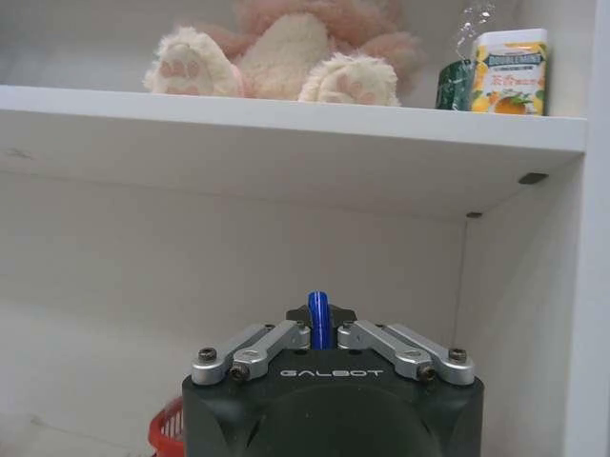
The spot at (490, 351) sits twenty-nine centimetres from the camera.
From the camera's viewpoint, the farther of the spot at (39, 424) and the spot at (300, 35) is the spot at (39, 424).
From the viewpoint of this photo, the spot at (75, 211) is fifty-one centimetres away.
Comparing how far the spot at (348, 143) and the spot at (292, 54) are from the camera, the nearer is the spot at (348, 143).
